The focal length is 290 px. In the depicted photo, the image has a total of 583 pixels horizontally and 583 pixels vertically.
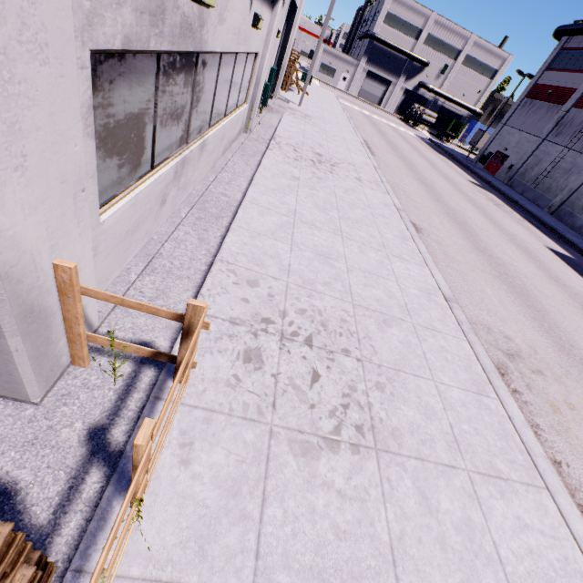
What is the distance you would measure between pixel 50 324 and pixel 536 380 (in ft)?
26.5

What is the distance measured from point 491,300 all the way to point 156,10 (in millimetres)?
9319

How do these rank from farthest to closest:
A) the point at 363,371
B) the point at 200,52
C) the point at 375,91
1. the point at 375,91
2. the point at 200,52
3. the point at 363,371

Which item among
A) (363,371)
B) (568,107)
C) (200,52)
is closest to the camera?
(363,371)

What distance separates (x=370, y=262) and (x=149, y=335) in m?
4.87

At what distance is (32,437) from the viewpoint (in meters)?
2.44

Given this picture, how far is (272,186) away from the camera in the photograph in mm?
7961

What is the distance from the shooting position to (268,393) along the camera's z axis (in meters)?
3.35

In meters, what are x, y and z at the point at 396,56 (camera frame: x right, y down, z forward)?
(18.95, -42.41, 52.50)

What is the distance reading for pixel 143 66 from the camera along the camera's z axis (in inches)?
125

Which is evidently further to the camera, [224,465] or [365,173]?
[365,173]

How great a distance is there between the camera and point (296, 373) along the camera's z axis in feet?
12.1

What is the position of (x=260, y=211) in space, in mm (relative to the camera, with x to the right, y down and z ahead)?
(-710, -1801, 6586)

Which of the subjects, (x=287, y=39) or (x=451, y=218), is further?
(x=287, y=39)

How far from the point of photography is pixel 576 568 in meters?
3.12

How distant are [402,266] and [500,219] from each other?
14.8 metres

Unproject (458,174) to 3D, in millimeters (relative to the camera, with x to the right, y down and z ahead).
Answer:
(15106, -10579, 26344)

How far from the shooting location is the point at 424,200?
14.1 m

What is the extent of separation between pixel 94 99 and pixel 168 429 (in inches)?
119

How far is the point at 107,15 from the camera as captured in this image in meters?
2.23

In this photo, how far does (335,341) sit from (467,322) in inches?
142

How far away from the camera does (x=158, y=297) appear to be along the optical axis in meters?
3.99
